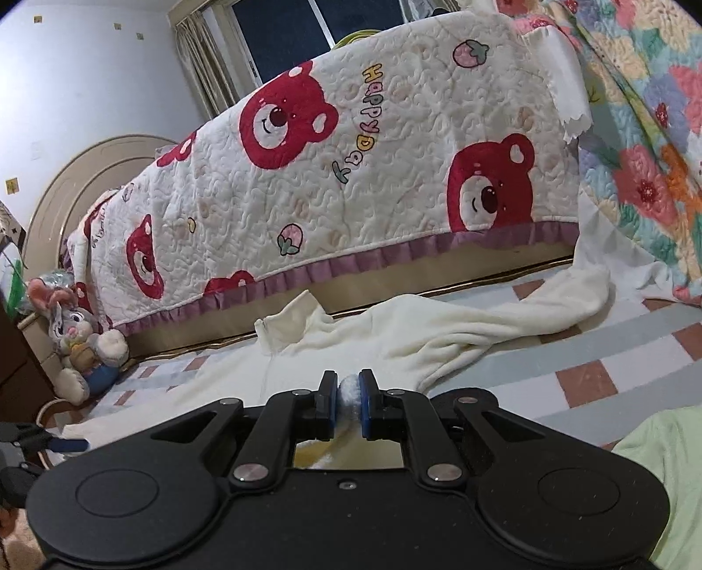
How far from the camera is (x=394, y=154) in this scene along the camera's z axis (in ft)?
2.00

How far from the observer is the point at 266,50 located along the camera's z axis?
7.484 ft

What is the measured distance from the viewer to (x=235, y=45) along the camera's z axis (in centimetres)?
224.2

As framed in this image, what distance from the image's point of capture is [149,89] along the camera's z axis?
1.84 m

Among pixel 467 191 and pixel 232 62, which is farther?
pixel 232 62

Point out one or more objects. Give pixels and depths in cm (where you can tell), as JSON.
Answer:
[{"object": "floral quilt", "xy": [649, 143]}, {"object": "quilted bear-print bedspread", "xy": [351, 175], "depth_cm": 64.5}, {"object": "plush rabbit", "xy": [76, 336], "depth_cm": 79.6}]

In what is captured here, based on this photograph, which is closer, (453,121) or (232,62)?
(453,121)

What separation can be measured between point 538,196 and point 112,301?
1280 mm

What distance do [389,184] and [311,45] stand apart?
8.098ft

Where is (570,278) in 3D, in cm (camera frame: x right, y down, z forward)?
(36.5, -1.5, 45.2)

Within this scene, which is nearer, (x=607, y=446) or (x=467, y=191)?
(x=607, y=446)

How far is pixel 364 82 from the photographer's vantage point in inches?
22.55

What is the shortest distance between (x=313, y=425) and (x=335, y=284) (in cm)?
66.8

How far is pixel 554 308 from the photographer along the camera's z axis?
422mm

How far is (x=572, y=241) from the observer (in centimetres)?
57.7

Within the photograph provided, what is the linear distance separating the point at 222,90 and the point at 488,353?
291.8cm

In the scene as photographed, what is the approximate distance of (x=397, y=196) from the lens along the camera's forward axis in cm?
64.4

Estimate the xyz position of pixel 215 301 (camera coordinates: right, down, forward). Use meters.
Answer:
(-0.370, 0.042, 0.836)
